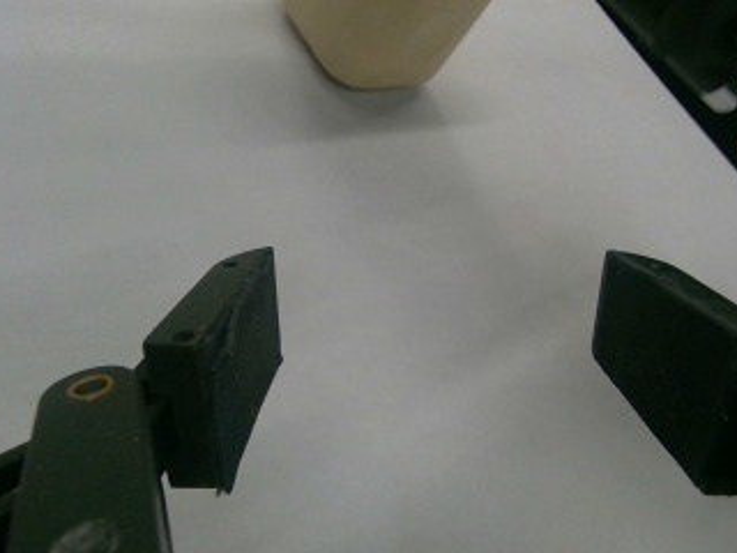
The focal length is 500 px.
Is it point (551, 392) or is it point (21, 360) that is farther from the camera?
point (551, 392)

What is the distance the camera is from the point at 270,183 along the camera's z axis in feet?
0.734

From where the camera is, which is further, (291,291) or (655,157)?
(655,157)

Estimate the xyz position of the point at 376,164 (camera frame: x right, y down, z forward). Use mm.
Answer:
(4, -58, 260)

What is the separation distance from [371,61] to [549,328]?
166 mm

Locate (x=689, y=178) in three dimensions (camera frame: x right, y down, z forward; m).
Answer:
(0.287, -0.088, 0.434)

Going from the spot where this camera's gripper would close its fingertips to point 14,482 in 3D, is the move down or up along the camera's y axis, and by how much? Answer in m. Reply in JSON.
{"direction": "down", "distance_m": 0.024}

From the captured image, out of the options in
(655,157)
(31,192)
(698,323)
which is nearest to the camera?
(698,323)

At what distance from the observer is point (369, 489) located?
17.7 cm

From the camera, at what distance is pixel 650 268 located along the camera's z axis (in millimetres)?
90

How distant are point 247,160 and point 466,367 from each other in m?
0.135

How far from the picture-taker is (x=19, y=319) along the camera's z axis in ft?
0.508

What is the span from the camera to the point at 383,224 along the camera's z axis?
24.2 centimetres

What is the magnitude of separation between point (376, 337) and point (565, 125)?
0.266 meters

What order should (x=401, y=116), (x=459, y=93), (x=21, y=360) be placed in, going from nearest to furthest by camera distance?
(x=21, y=360) → (x=401, y=116) → (x=459, y=93)

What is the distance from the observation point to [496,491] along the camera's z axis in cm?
20.0

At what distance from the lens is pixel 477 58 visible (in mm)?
367

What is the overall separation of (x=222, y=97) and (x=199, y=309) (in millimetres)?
186

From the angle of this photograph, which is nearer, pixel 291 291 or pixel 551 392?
pixel 291 291

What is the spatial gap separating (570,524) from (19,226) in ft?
0.780

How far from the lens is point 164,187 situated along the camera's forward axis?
0.199m

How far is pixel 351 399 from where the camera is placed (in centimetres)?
19.1

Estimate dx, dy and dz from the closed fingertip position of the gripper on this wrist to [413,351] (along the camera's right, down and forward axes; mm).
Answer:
(5, 30, 103)

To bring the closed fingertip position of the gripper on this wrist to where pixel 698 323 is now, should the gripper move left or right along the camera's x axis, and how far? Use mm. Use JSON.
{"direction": "right", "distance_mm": 37}

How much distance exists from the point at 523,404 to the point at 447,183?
0.414 feet

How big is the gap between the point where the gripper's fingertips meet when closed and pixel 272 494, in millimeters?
97

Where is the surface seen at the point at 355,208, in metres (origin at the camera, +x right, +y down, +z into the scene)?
(-0.006, -0.032, 0.239)
